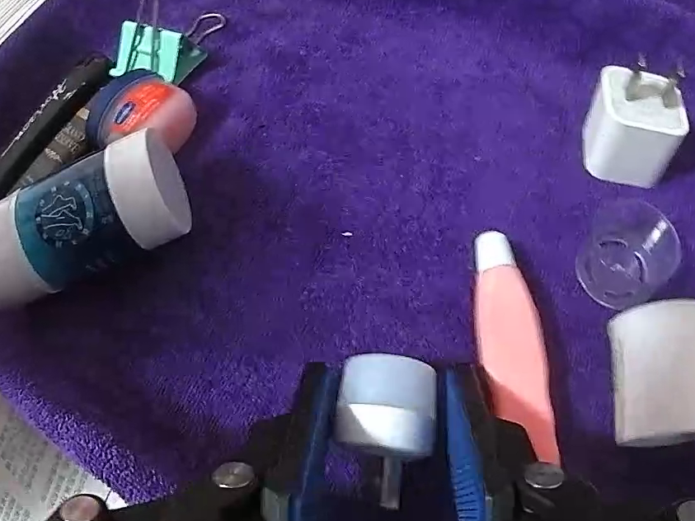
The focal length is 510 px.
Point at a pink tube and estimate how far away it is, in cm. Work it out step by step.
Position in the image: (512, 341)
Edge pixels: (477, 357), (545, 344)
Size in the image = √((545 - 477)² + (357 - 344)²) = 69 px
Physical size ≈ 1.7 cm
Depth = focal length · physical size / size in the image = 510 · 1.7 / 69 = 12.6 cm
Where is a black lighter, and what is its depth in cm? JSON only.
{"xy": [44, 123], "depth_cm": 17.6}
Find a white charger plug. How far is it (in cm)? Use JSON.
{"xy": [634, 127], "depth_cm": 13.3}
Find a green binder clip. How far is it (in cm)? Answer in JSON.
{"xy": [152, 49], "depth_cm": 18.1}
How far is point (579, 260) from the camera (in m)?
0.142
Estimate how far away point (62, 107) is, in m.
0.180
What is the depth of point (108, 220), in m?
0.127
